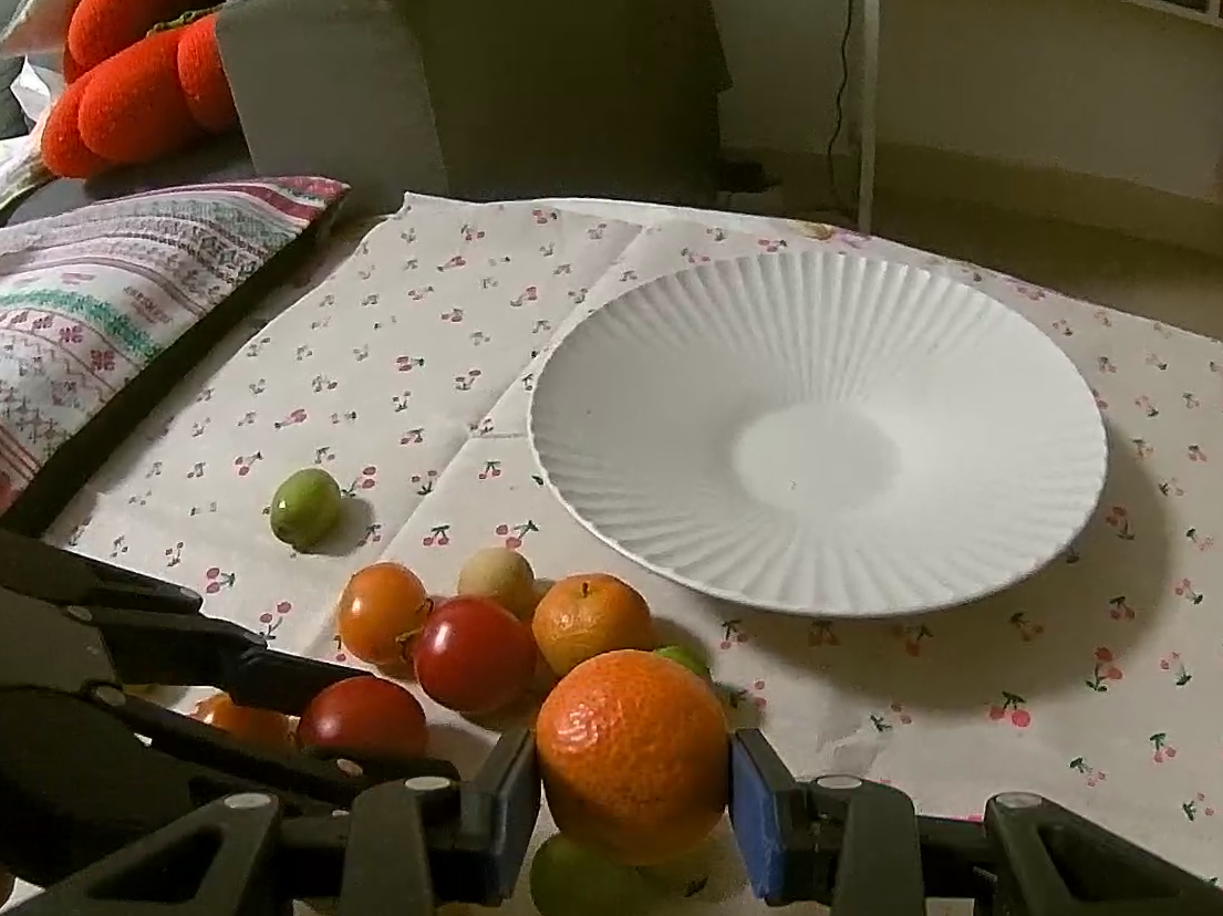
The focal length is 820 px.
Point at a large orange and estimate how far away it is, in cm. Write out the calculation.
Location: (629, 737)
Edges: (619, 651), (649, 865)
Apparent size = sqrt((649 - 619)^2 + (865 - 651)^2) = 216 px
True size ≈ 3.7 cm
Distance from the camera = focal length * true size / apparent size = 820 * 3.7 / 216 = 14.0 cm
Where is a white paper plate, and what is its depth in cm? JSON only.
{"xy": [807, 433], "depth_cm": 32.3}
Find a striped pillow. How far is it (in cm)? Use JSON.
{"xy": [87, 313], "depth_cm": 38.0}
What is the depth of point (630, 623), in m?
0.248
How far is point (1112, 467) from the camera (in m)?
0.309
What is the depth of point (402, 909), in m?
0.067
